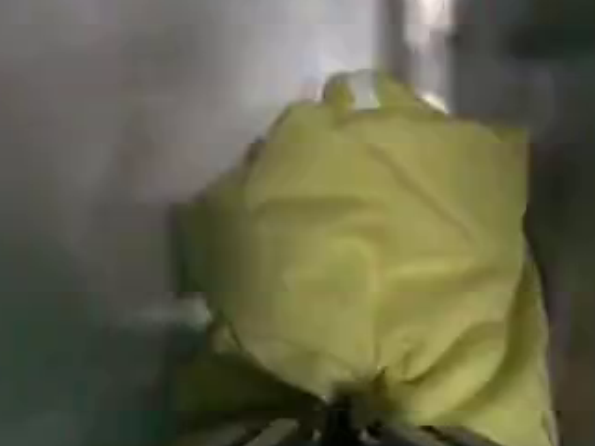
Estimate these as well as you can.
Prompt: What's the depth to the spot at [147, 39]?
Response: 17.1 centimeters.

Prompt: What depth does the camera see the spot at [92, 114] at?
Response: 16.6 centimeters.

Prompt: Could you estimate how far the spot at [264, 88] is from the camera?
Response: 18.7 centimeters.

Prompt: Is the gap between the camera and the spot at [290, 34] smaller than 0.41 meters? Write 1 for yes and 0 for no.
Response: 1

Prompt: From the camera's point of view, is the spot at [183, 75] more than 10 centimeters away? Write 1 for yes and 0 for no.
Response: 1

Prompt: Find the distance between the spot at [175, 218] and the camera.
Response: 17.9 centimeters.

